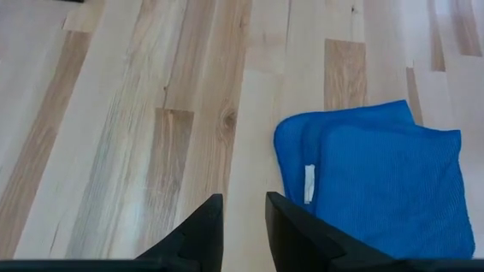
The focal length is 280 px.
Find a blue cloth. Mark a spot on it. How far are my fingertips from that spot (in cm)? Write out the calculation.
Where the fingertips would meet: pixel (243, 205), depth ≈ 11.0 cm
Blue cloth: pixel (390, 198), depth ≈ 24.6 cm
Forward = object depth - fingertip depth = 24.6 - 11.0 = 13.6 cm
Right of the fingertips ≈ 14.4 cm
Down from the fingertips ≈ 1.8 cm
Straight-line distance = sqrt(forward^2 + right^2 + down^2) = sqrt(13.6^2 + 14.4^2 + 1.8^2) = 19.9 cm
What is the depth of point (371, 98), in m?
0.292
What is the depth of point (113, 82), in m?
0.295
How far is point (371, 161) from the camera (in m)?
0.257
